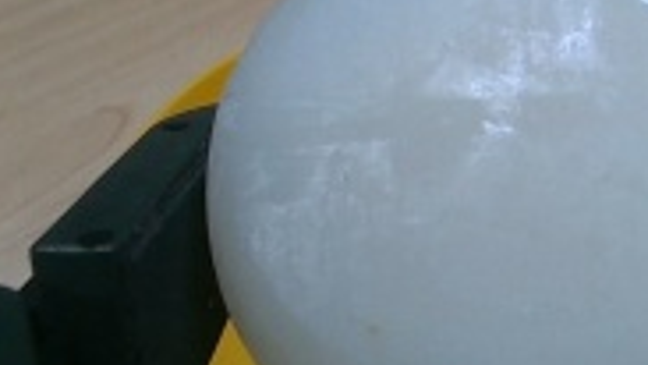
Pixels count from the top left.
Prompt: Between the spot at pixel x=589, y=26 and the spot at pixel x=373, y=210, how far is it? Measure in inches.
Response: 1.1 inches

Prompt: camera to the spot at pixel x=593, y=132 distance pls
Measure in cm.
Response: 6.8 centimetres

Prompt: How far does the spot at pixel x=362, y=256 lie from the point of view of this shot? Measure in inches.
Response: 2.7 inches

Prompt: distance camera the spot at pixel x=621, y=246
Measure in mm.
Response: 66 millimetres

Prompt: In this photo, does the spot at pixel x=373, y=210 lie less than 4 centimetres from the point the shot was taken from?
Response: No

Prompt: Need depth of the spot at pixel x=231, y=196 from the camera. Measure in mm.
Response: 76 millimetres

